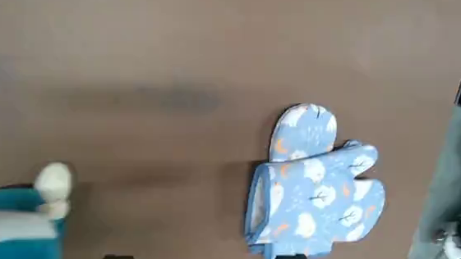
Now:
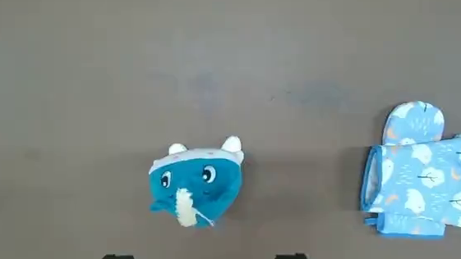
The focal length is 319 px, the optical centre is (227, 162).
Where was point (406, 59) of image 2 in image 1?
[297, 48]
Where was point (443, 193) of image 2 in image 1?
[333, 212]
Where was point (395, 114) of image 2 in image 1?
[285, 121]
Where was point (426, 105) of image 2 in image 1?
[319, 109]
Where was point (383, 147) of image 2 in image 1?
[271, 167]
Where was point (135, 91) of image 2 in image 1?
out of view
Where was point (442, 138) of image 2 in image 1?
[334, 148]
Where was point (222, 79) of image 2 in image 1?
[23, 69]
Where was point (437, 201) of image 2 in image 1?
[327, 221]
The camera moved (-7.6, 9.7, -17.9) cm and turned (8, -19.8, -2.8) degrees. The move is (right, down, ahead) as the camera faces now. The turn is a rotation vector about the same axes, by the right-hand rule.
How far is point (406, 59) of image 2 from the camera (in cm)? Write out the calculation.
Match in image 1: (297, 48)
Lens distortion: small
Without the rotation = (297, 48) rotated by (-8, 19.8, 2.8) degrees = (427, 90)
Shift in y = 90 - 59 = 31 px
Pixels from centre = 90 - 162 = -72 px
Depth = (focal length · move down - pixels from centre · move ahead) / shift = (319 · 9.7 - (-72) · (-17.9)) / 31 = (3094.3 - 1288.8) / 31 = 1805.5 / 31 = 58.2 cm
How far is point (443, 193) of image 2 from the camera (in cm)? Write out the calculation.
Match in image 1: (333, 212)
Lens distortion: small
Without the rotation = (333, 212) rotated by (-8, 19.8, 2.8) degrees = (481, 285)
Shift in y = 285 - 193 = 92 px
Pixels from centre = 285 - 162 = 123 px
Depth = (focal length · move down - pixels from centre · move ahead) / shift = (319 · 9.7 - 123 · (-17.9)) / 92 = (3094.3 - (-2201.7)) / 92 = 5296 / 92 = 57.6 cm
